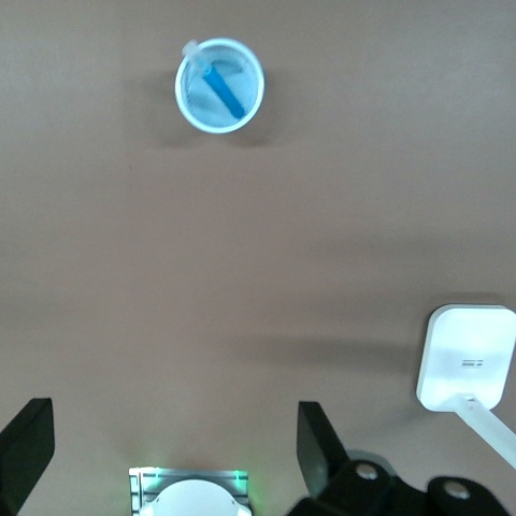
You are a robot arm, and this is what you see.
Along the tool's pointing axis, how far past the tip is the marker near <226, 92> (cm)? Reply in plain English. That'd be 32.2cm.
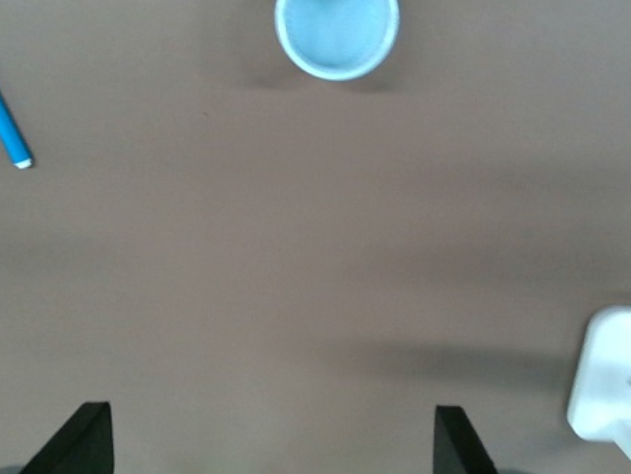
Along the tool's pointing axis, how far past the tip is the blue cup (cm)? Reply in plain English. That'd be 35.4cm.
